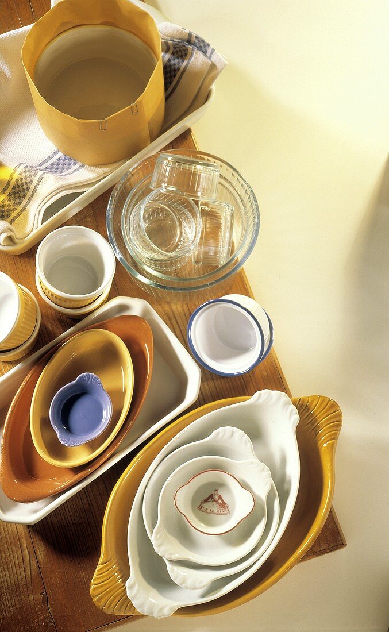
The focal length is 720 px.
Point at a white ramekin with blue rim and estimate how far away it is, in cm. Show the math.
Position in the image: (226, 337)
Edges: (195, 309), (256, 365)
Apparent size = sqrt((256 - 195)^2 + (365 - 309)^2) = 83 px
Actual size ≈ 10.5 cm
Depth = focal length * actual size / apparent size = 720 * 10.5 / 83 = 91.1 cm
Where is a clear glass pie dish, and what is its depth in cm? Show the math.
Position in the image: (197, 272)
Edges: (107, 228), (257, 234)
Apparent size = sqrt((257 - 107)^2 + (234 - 228)^2) = 150 px
Actual size ≈ 18.6 cm
Depth = focal length * actual size / apparent size = 720 * 18.6 / 150 = 89.3 cm
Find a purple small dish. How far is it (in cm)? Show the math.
Position in the image: (80, 410)
Edges: (65, 444), (96, 375)
Apparent size = sqrt((96 - 65)^2 + (444 - 375)^2) = 76 px
Actual size ≈ 8.9 cm
Depth = focal length * actual size / apparent size = 720 * 8.9 / 76 = 84.3 cm
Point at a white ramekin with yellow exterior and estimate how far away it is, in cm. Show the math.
Position in the image: (74, 266)
Edges: (69, 308), (80, 226)
Apparent size = sqrt((80 - 69)^2 + (308 - 226)^2) = 83 px
Actual size ≈ 10.1 cm
Depth = focal length * actual size / apparent size = 720 * 10.1 / 83 = 87.6 cm
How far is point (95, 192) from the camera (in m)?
0.909
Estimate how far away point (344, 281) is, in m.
1.200
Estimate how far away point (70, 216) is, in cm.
92.1
